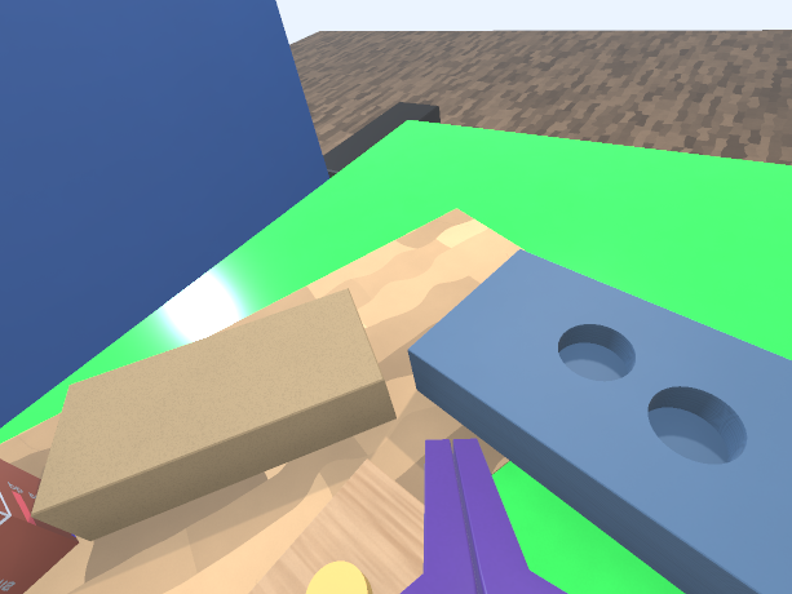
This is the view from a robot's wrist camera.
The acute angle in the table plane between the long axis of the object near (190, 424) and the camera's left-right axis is 19°.
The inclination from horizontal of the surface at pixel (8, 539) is 90°.
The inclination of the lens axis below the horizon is 43°.
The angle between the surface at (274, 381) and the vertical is 90°.
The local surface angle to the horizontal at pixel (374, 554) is 0°.
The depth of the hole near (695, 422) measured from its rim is 1.9 cm.
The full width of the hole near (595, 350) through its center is 3.7 cm.
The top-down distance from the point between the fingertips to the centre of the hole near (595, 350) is 11.8 cm.
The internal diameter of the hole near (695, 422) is 3.7 cm.
